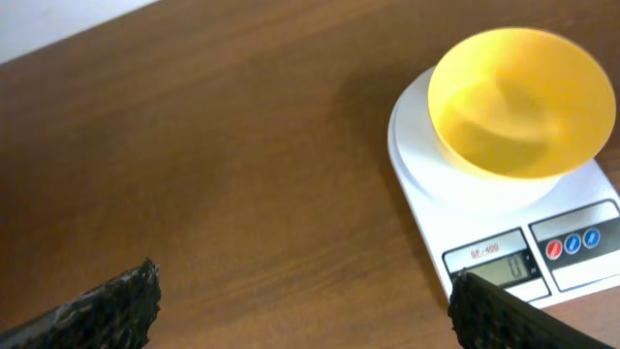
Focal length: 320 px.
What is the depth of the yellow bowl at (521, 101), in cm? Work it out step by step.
True size: about 11.3 cm
Edges: (521, 28), (521, 178)
Size in pixels = 178 - 28 = 150 px
Depth = focal length * true size / size in pixels = 320 * 11.3 / 150 = 24.1 cm
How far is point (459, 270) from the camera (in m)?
0.255
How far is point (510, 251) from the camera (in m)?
0.252
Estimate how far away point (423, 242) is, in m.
0.285
